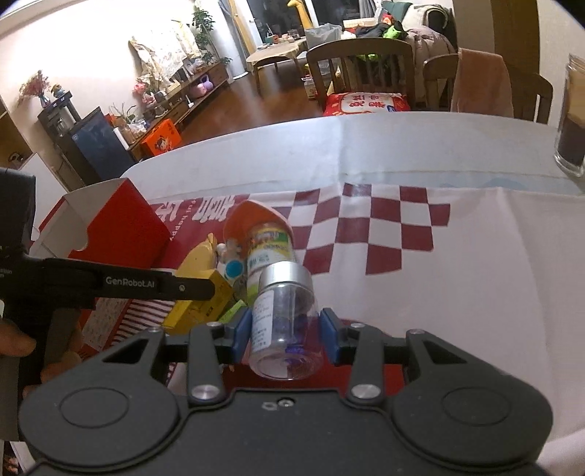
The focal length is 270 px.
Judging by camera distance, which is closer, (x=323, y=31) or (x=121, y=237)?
(x=121, y=237)

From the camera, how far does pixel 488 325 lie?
170 mm

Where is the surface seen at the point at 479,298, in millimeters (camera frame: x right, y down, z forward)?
(163, 41, 186)

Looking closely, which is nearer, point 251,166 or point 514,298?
point 514,298

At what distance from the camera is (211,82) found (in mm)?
3335

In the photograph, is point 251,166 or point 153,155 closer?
point 251,166

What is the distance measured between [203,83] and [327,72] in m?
2.099

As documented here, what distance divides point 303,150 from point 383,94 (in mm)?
755

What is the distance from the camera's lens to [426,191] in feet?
0.908

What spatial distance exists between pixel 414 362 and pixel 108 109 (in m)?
3.150

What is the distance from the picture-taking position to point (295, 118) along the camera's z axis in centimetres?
219.1

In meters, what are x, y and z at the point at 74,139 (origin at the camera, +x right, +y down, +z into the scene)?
(-1.699, -0.885, 1.550)

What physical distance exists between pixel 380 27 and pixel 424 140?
1701mm

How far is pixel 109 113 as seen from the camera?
210.5 cm

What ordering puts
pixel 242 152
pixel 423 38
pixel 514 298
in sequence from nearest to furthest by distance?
1. pixel 514 298
2. pixel 242 152
3. pixel 423 38

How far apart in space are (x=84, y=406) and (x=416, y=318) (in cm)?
21.7

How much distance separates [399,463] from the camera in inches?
1.36

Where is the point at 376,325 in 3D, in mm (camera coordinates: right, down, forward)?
(71, 59, 202)

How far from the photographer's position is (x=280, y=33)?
3.418 m

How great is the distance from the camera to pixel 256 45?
367.9 cm

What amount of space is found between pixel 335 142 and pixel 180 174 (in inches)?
11.53

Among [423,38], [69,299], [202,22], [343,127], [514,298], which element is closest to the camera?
[69,299]

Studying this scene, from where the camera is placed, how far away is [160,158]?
580 millimetres
